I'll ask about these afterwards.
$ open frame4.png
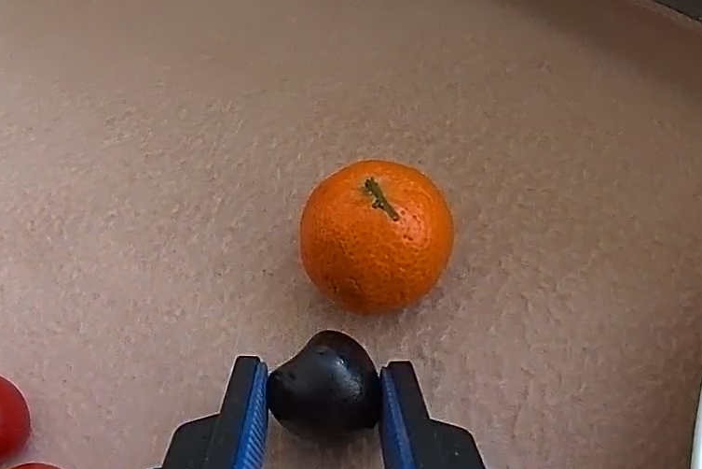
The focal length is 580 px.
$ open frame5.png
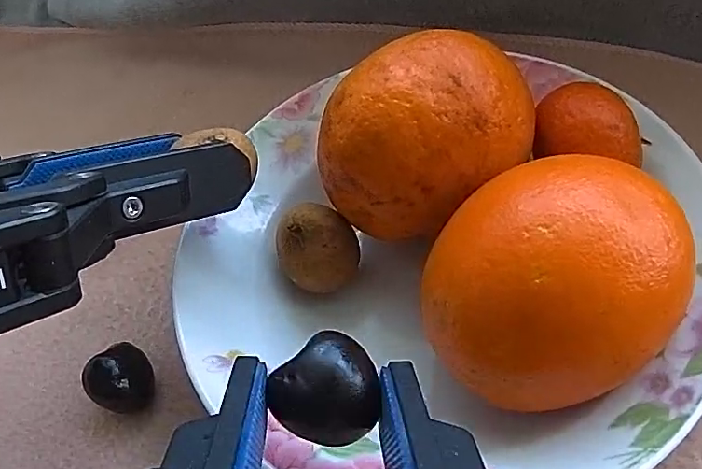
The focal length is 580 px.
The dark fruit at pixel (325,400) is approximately 2.3 centimetres in width.
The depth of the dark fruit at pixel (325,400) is 11.3 centimetres.
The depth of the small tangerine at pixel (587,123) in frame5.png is 15.8 centimetres.
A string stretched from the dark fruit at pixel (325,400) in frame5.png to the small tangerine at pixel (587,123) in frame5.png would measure 11.4 centimetres.
